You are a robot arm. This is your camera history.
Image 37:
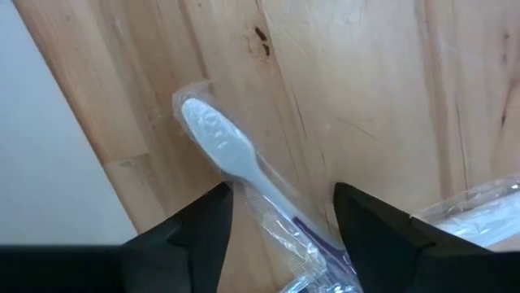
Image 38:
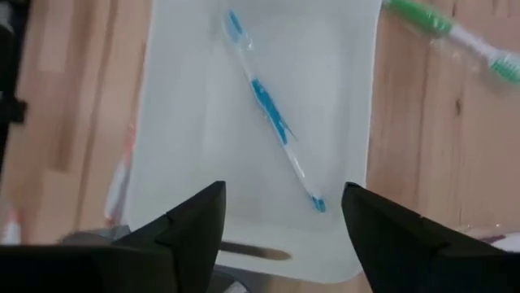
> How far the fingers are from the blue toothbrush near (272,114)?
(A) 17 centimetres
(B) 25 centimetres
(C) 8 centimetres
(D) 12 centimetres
D
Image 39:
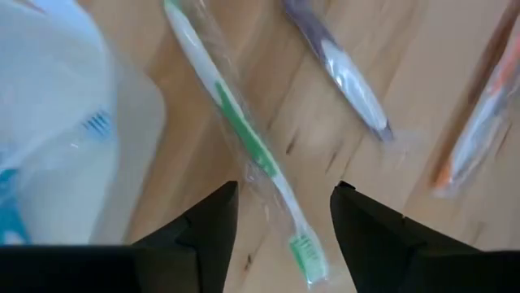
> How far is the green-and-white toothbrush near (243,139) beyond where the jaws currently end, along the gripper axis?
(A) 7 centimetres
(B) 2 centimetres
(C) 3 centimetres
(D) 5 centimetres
D
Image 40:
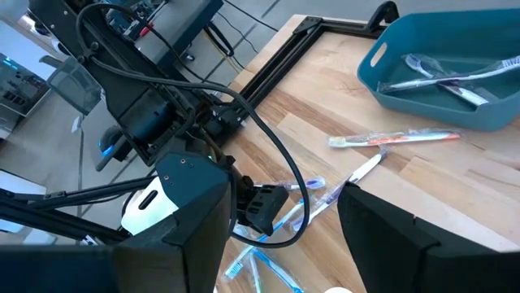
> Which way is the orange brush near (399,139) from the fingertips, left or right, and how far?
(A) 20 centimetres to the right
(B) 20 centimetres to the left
A
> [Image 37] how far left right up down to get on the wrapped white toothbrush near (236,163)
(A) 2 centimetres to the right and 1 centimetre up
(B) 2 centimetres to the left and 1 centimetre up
B
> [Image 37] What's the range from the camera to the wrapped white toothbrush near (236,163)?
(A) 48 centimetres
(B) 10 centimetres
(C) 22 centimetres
B
